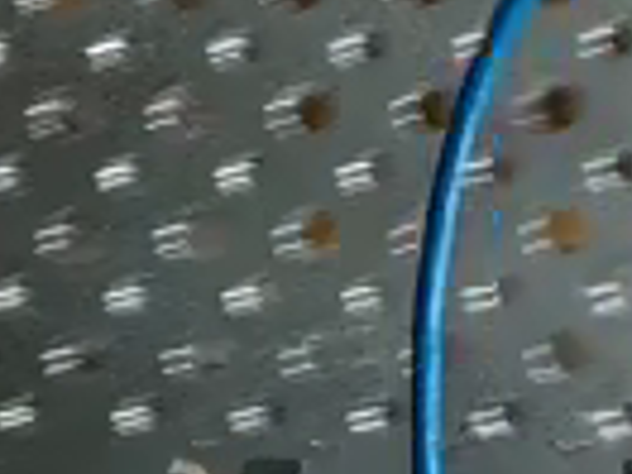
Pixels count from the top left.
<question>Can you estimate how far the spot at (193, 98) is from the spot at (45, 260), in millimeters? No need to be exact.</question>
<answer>37</answer>
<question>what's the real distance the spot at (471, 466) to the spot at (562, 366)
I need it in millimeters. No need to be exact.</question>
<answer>22</answer>
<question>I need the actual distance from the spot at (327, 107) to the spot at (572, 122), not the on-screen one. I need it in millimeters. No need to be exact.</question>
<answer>39</answer>
